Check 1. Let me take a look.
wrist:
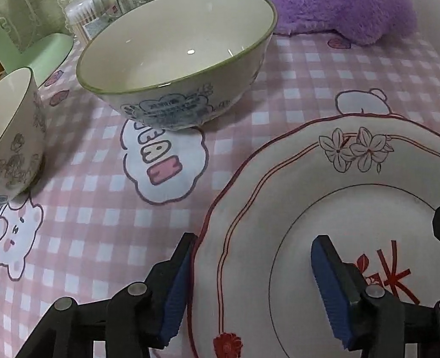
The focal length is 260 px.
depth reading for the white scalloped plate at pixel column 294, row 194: 0.123 m
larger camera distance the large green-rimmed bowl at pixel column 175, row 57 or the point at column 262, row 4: the large green-rimmed bowl at pixel column 175, row 57
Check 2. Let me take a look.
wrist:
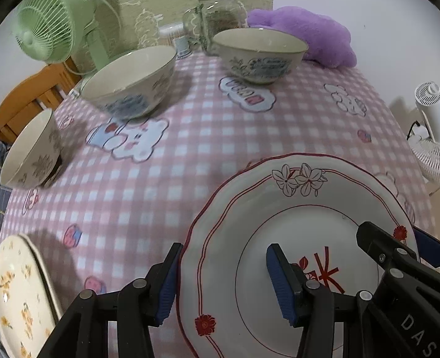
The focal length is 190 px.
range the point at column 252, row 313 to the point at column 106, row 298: 0.090 m
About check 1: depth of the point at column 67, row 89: 0.249 m
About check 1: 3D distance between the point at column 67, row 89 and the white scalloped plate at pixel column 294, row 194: 0.269 m
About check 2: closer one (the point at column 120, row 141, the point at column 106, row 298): the point at column 106, row 298
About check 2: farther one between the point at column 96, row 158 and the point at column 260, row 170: the point at column 96, row 158
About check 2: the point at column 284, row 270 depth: 0.084 m
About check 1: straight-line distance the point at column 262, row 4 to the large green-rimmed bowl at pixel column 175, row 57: 0.076 m
